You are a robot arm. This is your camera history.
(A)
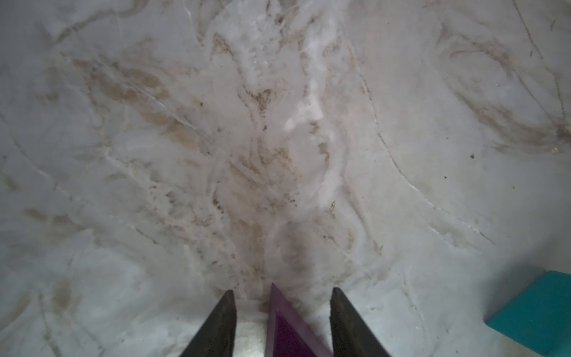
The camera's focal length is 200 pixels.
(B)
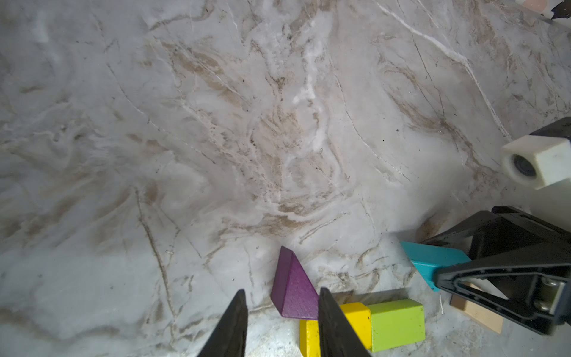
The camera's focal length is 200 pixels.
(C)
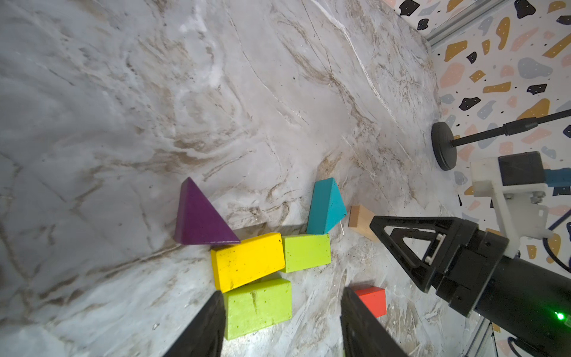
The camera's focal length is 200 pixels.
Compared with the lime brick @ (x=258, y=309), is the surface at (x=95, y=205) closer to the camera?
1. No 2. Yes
2.
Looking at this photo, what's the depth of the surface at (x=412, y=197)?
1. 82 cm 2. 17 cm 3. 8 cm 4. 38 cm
4.
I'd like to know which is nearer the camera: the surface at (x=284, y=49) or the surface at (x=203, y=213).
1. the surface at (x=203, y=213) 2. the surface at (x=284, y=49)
1.
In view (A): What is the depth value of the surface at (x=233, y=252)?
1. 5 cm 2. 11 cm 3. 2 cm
2.
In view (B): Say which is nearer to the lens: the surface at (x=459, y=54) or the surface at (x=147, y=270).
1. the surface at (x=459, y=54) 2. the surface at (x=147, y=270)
2.
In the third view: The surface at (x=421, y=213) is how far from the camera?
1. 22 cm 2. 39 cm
2.
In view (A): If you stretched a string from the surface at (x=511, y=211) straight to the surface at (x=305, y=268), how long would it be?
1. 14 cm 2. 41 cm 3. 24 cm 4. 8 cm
1.
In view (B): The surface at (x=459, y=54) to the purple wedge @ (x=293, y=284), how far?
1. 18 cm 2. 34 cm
2.
